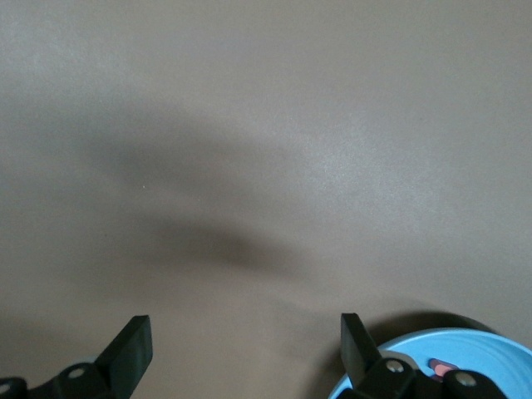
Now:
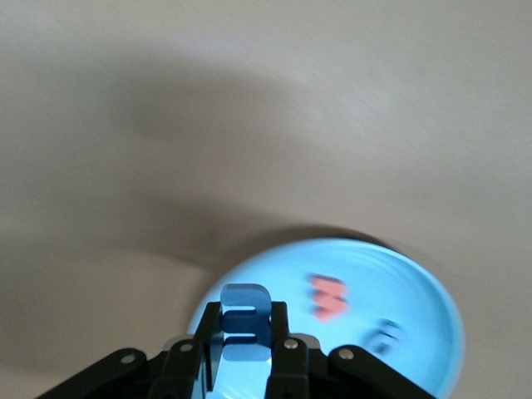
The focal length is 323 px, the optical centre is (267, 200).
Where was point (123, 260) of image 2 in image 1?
[257, 328]
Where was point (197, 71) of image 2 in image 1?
[361, 170]
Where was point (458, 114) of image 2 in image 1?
out of view
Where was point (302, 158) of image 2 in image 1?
[436, 250]
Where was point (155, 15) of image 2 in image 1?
[336, 122]
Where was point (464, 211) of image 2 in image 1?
out of view
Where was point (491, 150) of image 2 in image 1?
out of view
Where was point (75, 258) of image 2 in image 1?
[211, 323]
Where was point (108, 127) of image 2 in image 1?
[274, 207]
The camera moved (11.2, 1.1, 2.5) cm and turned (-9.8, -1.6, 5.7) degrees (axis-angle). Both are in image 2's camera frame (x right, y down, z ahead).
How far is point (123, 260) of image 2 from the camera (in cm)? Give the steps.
In image 1: (257, 328)
Lens distortion: small
With the camera's turn undone = (257, 328) rotated by (9.8, 1.6, -5.7) degrees = (276, 268)
Parallax in x = 276 - 123 = 153 px
Pixels from centre = 276 - 267 = 9 px
Depth = (focal length · move right - pixels from centre · move ahead) / parallax = (323 · 11.2 - 9 · 2.5) / 153 = (3617.6 - 22.5) / 153 = 3595.1 / 153 = 23.5 cm
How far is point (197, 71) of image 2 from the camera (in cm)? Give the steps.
In image 1: (361, 170)
Lens distortion: small
With the camera's turn undone = (361, 170) rotated by (9.8, 1.6, -5.7) degrees = (368, 102)
Parallax in x = 368 - 197 = 171 px
Pixels from centre = 368 - 267 = 101 px
Depth = (focal length · move right - pixels from centre · move ahead) / parallax = (323 · 11.2 - 101 · 2.5) / 171 = (3617.6 - 252.5) / 171 = 3365.1 / 171 = 19.7 cm
